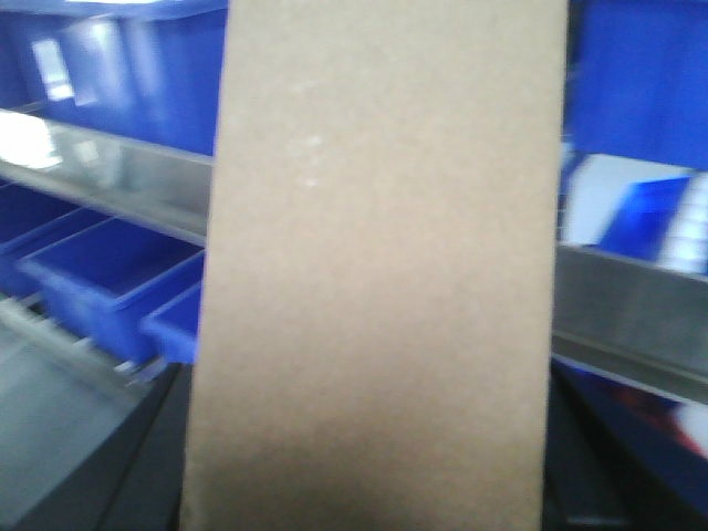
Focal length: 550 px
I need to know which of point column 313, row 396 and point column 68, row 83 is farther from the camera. Point column 68, row 83
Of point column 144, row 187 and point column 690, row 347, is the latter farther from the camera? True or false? False
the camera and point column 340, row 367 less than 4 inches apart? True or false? True
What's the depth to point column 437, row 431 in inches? 3.1 inches
